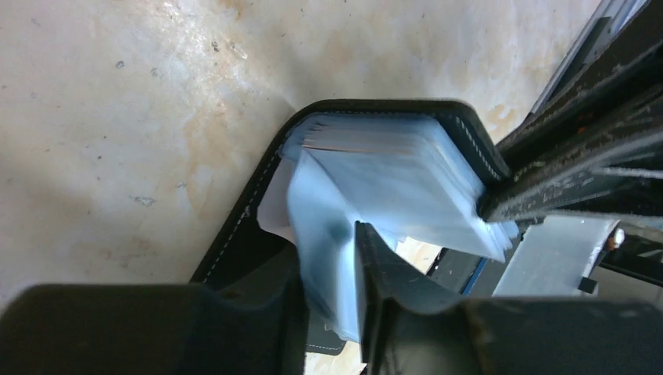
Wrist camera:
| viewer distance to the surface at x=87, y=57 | 88 mm |
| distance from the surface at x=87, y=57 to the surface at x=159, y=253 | 62 mm |
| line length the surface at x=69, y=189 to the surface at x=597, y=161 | 161 mm |
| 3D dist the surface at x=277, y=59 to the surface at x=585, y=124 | 109 mm |
